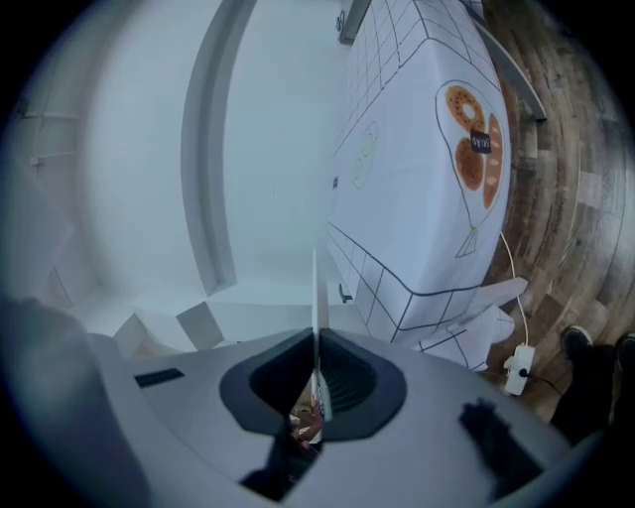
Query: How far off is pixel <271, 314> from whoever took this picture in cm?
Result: around 77.6 cm
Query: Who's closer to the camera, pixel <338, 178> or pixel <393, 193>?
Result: pixel <393, 193>
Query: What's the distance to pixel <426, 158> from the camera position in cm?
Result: around 10.3 cm
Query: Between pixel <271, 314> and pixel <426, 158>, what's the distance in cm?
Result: around 87.6 cm
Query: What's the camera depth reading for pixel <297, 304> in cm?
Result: around 76.8 cm
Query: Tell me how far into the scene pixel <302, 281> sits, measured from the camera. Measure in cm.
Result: around 85.5 cm
